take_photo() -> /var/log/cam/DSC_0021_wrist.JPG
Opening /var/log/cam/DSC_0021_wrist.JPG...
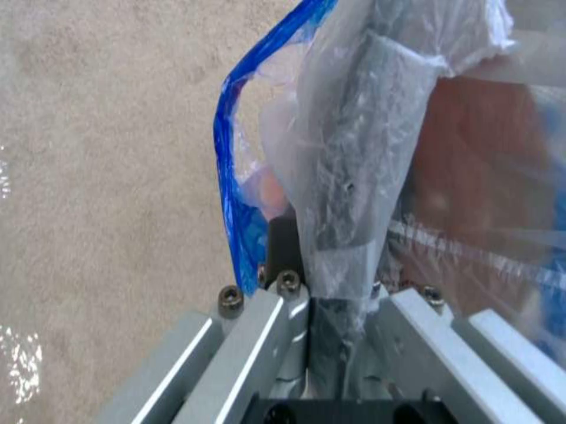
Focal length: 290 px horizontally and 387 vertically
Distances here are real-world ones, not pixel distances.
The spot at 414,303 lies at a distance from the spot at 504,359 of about 2 cm.
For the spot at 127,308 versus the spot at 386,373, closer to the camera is the spot at 386,373.
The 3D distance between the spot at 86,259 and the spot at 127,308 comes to 8 cm.
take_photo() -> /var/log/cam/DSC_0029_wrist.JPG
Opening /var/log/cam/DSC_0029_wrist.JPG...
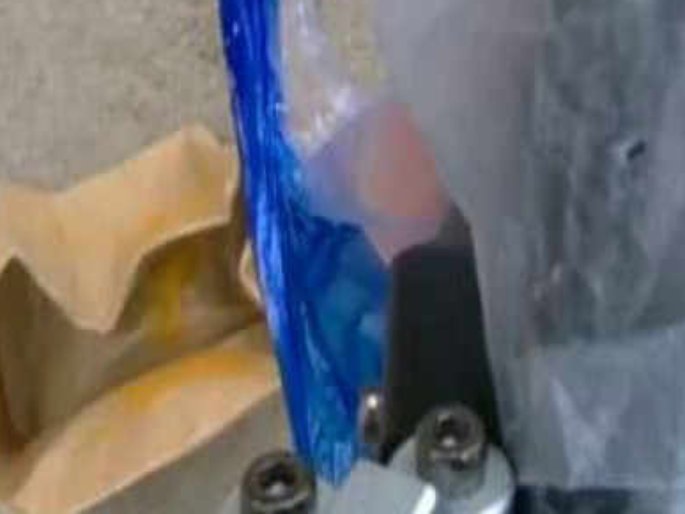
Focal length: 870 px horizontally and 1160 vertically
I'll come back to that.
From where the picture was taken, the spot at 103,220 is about 43 cm away.
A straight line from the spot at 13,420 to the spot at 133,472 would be 7 cm long.
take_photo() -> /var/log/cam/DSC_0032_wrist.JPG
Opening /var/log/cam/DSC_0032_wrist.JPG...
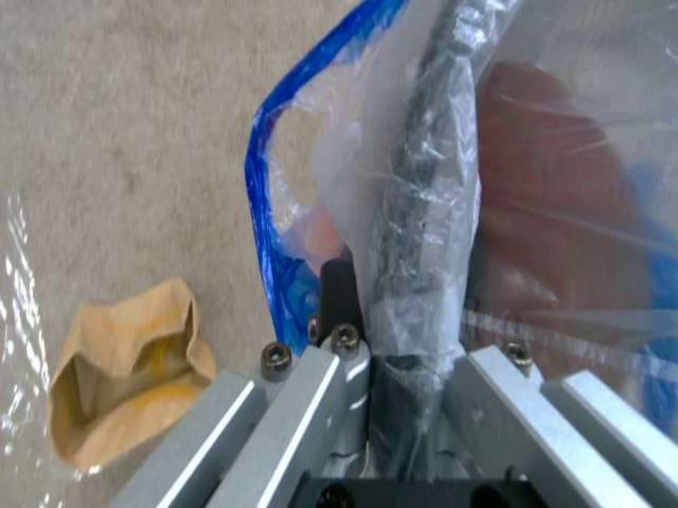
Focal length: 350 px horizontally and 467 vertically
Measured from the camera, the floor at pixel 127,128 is 41 cm away.
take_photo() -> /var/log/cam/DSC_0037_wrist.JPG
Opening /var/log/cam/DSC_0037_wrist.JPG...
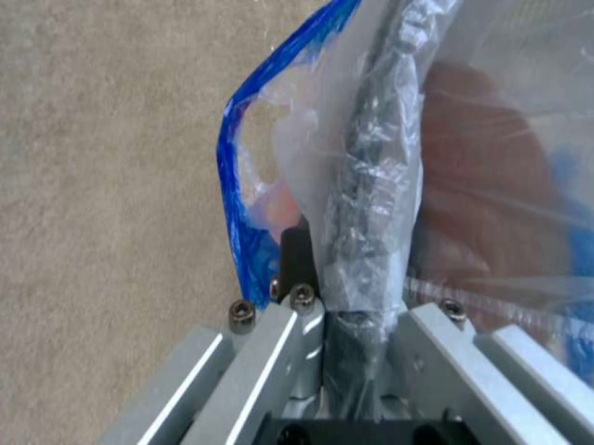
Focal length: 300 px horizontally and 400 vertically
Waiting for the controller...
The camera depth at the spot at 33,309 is 33 cm.
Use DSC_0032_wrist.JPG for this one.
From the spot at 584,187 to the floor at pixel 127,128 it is 45 cm.
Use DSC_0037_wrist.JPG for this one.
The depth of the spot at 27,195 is 34 cm.
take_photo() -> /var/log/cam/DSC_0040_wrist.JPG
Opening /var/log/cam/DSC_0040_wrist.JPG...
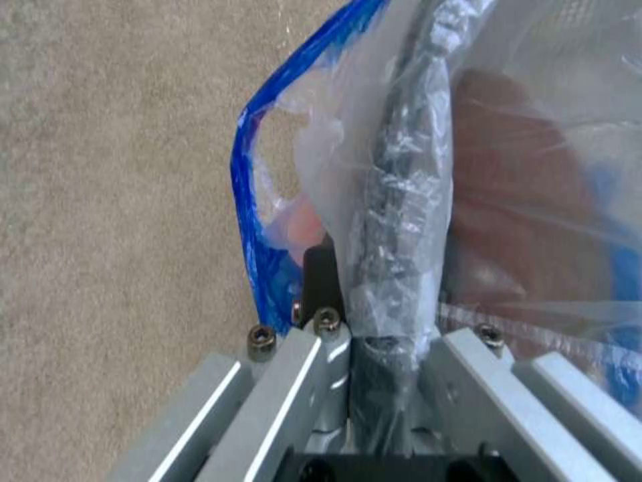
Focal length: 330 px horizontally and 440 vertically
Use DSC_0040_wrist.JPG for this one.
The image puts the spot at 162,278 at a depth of 35 cm.
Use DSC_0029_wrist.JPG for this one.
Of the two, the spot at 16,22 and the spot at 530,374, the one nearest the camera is the spot at 530,374.
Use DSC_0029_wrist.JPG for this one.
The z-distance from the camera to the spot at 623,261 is 9 cm.
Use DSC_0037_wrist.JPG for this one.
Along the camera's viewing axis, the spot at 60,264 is 34 cm out.
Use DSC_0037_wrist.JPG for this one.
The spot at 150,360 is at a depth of 36 cm.
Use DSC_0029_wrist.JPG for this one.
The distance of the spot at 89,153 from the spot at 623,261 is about 39 cm.
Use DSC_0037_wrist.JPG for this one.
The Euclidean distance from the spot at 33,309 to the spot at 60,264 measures 4 cm.
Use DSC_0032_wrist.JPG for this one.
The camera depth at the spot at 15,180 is 36 cm.
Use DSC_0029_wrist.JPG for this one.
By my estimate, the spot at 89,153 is 44 cm from the camera.
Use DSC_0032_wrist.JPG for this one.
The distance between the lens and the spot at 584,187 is 18 cm.
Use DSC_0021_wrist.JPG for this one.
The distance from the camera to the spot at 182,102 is 46 cm.
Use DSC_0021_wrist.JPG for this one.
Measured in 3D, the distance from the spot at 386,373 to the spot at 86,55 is 51 cm.
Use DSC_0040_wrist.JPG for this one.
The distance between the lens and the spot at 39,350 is 32 cm.
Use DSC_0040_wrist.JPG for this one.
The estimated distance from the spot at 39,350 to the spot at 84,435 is 8 cm.
